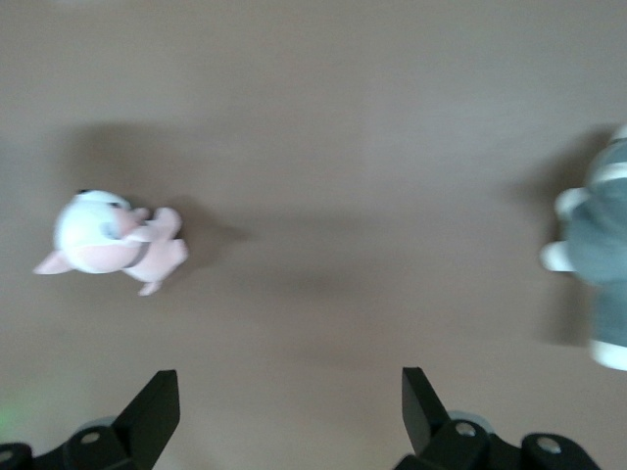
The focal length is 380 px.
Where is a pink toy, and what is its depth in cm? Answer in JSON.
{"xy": [101, 235], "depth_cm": 47.9}
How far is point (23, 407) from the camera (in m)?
0.791
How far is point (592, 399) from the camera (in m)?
0.524
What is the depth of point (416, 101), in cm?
51.4
